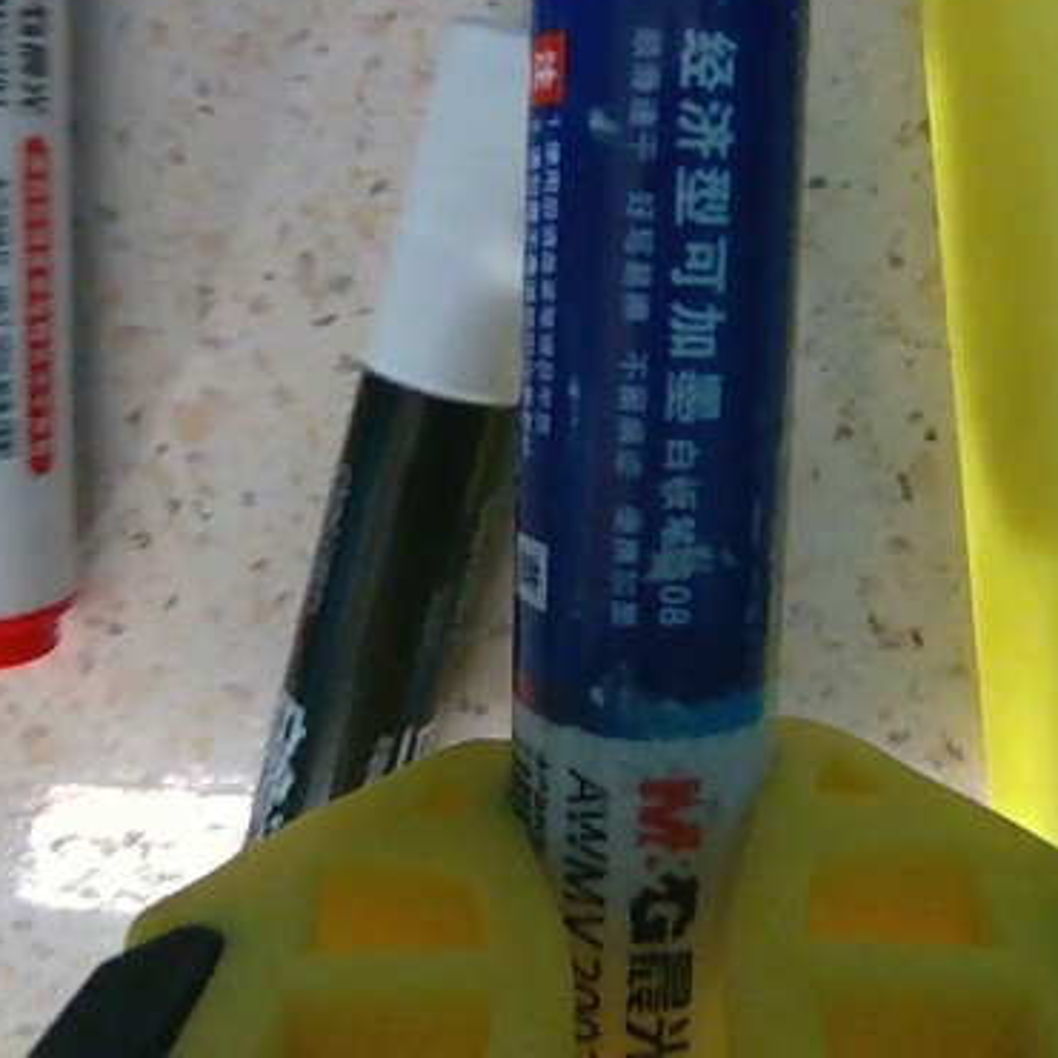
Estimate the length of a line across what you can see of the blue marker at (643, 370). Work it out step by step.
Real size ≈ 1.7 cm
Edge pixels: (523, 365), (789, 377)
Size in the image = √((789 − 523)² + (377 − 365)²) = 266 px
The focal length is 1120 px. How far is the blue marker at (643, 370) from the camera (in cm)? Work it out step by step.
Distance = focal length × real size ÷ size in the image = 1120 × 1.7 ÷ 266 = 7.2 cm
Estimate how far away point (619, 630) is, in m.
0.069
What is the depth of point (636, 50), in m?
0.065
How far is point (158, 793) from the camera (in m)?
0.119
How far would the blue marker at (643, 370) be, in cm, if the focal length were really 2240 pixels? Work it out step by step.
Distance = focal length × real size ÷ size in the image = 2240 × 1.7 ÷ 266 = 14.3 cm
